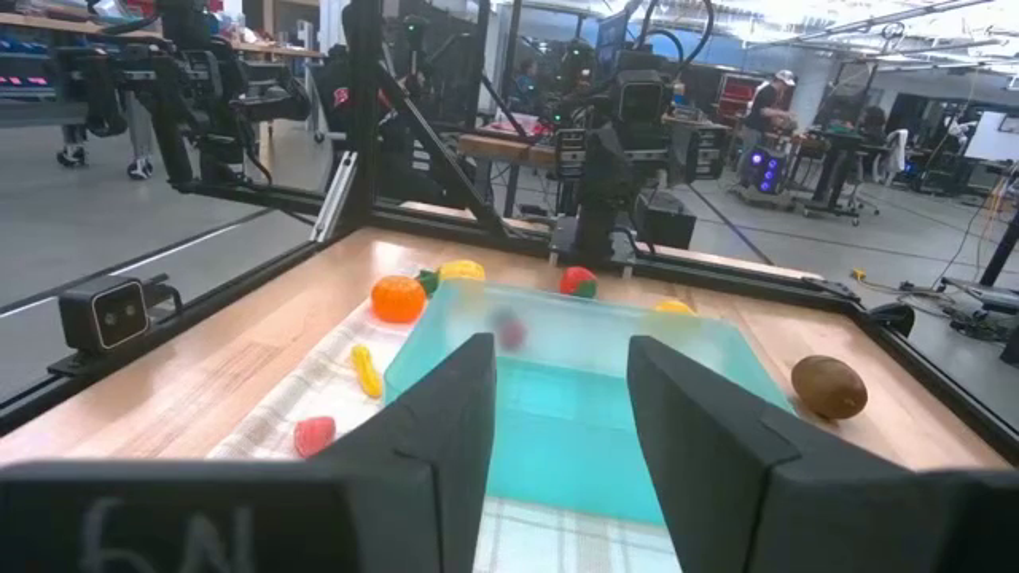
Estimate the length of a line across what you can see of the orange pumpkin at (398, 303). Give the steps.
Actual size ~ 4.5 cm
Opposite edges: (398, 276), (398, 322)
Size in pixels = 322 - 276 = 46 px
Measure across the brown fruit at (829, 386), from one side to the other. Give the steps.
Actual size ~ 5.0 cm
Opposite edges: (809, 407), (849, 367)
Size in pixels = sqrt((849 - 809)**2 + (407 - 367)**2) = 57 px
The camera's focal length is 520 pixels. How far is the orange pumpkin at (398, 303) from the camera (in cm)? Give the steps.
Depth = focal length * actual size / size in pixels = 520 * 4.5 / 46 = 50.9 cm
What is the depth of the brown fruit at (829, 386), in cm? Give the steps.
Depth = focal length * actual size / size in pixels = 520 * 5.0 / 57 = 45.6 cm
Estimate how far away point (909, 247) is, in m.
4.41
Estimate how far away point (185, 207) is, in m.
3.48
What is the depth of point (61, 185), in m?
3.58
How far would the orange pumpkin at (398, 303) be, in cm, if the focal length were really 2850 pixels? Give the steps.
Depth = focal length * actual size / size in pixels = 2850 * 4.5 / 46 = 278.8 cm
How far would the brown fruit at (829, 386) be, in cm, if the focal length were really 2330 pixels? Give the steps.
Depth = focal length * actual size / size in pixels = 2330 * 5.0 / 57 = 204.4 cm
